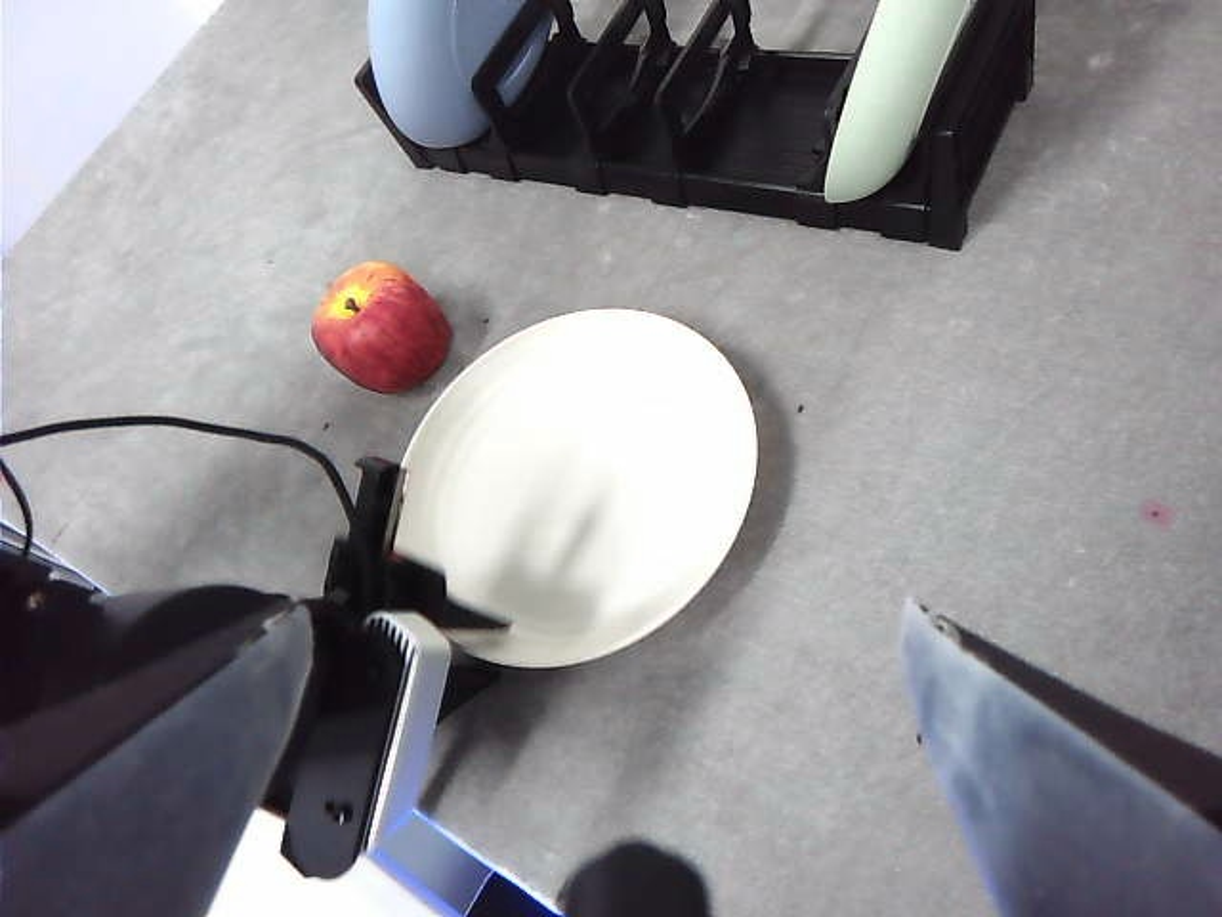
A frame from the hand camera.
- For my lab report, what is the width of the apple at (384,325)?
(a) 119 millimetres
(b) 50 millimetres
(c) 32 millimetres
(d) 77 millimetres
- (d)
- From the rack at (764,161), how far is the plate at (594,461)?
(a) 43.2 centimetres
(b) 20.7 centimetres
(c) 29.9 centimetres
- (b)
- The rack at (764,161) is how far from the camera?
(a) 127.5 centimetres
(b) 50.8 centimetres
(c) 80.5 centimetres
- (b)
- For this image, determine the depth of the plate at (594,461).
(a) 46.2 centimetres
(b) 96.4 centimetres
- (a)
